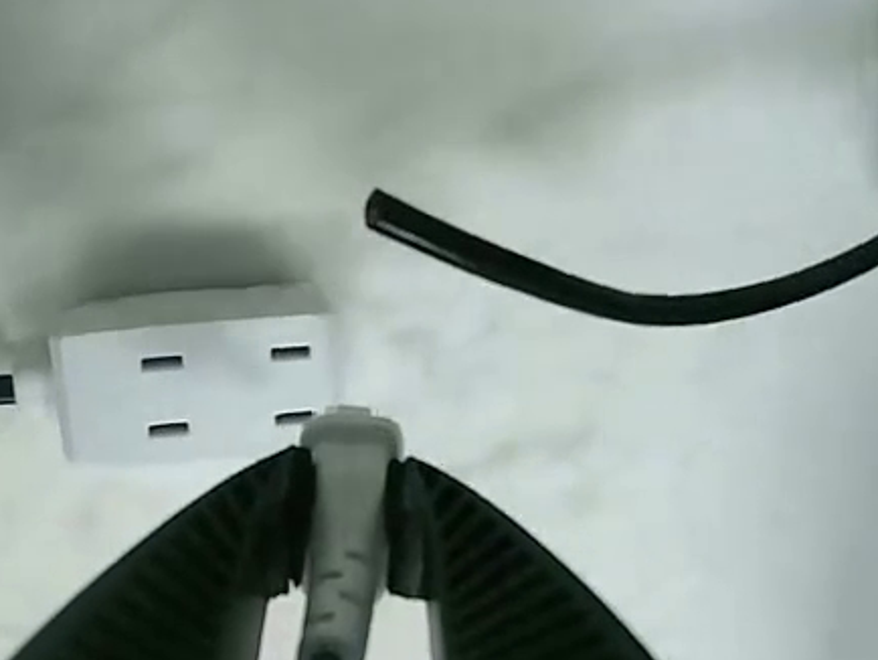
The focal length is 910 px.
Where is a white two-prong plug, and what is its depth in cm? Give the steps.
Location: (346, 470)
Edges: (308, 552), (387, 554)
Apparent size = sqrt((387 - 308)**2 + (554 - 552)**2) = 79 px
Real size ~ 1.1 cm
Distance from the camera = focal length * real size / apparent size = 910 * 1.1 / 79 = 12.7 cm
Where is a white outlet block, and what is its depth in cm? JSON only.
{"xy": [185, 391], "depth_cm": 15.7}
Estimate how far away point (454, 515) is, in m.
0.122
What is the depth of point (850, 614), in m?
0.234
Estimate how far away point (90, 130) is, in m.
0.159
